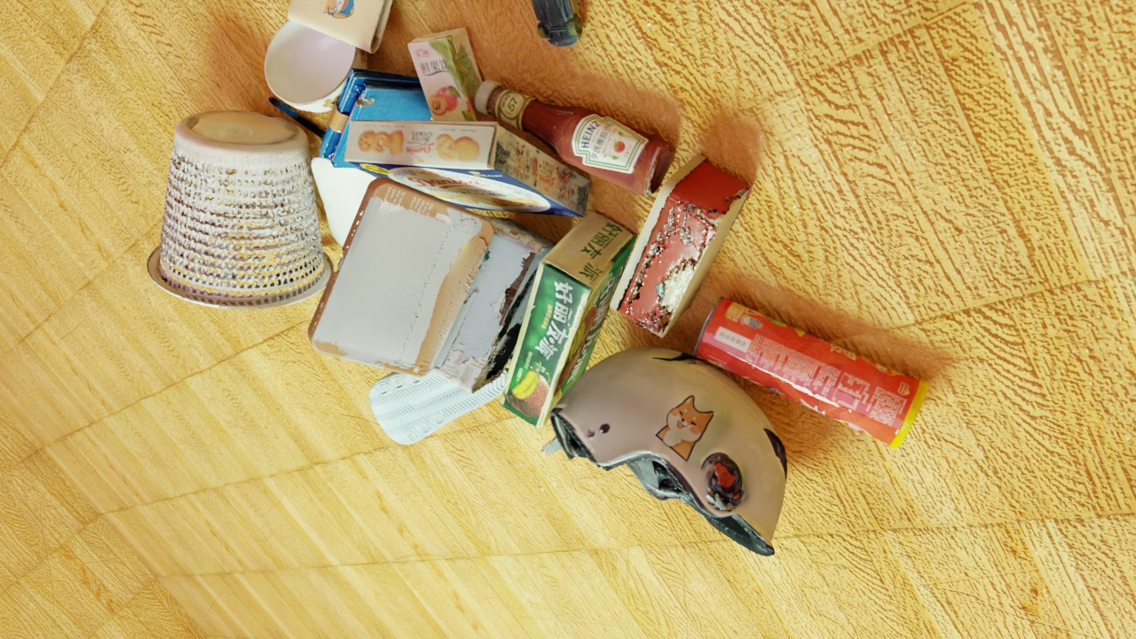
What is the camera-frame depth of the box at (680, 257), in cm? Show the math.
Opposite edges: (718, 167), (636, 324)
Real size across the view ≈ 17.2 cm
Size in pixels = √((718 - 636)² + (324 - 167)²) = 177 px
Focal length ≈ 810 px
Depth = focal length × real size / size in pixels = 810 × 17.2 / 177 = 78.7 cm
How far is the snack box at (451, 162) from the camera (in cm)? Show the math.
Opposite edges: (344, 160), (588, 179)
Real size across the view ≈ 24.6 cm
Size in pixels = √((588 - 344)² + (179 - 160)²) = 245 px
Depth = focal length × real size / size in pixels = 810 × 24.6 / 245 = 81.3 cm
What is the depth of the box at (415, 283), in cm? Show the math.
Opposite edges: (339, 262), (520, 326)
Real size across the view ≈ 19.7 cm
Size in pixels = √((520 - 339)² + (326 - 262)²) = 192 px
Depth = focal length × real size / size in pixels = 810 × 19.7 / 192 = 83.1 cm
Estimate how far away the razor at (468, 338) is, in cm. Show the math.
Opposite edges: (415, 371), (517, 308)
Real size across the view ≈ 15.2 cm
Size in pixels = √((517 - 415)² + (371 - 308)²) = 120 px
Depth = focal length × real size / size in pixels = 810 × 15.2 / 120 = 102.6 cm
